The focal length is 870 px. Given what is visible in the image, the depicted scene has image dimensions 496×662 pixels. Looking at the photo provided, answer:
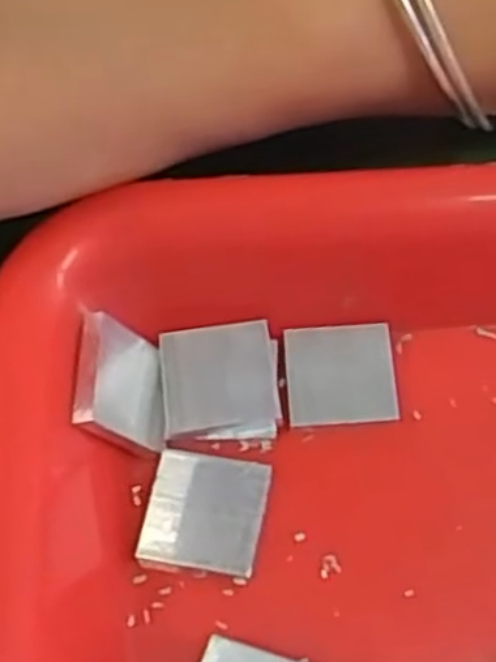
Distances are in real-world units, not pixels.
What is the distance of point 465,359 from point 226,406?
0.156 feet

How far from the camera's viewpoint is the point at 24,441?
0.461 feet

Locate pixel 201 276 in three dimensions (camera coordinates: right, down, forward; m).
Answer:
(-0.008, -0.010, 0.164)

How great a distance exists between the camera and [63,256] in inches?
5.94

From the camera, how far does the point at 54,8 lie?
0.14m

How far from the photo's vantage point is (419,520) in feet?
0.50

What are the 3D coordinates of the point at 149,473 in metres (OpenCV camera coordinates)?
(-0.017, 0.026, 0.158)

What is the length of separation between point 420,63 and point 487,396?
6.2 centimetres

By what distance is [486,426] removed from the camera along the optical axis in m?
0.16

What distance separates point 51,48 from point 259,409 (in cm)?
6.8

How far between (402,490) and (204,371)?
0.04 m

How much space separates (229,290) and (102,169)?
0.104 ft

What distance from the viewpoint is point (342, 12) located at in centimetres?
14.8

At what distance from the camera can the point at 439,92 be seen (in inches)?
6.09

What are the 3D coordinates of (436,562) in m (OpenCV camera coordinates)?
(0.033, 0.041, 0.149)

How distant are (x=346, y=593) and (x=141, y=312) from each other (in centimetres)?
6.2

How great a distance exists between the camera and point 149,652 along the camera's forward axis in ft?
0.48

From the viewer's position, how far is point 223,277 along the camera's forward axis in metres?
0.16
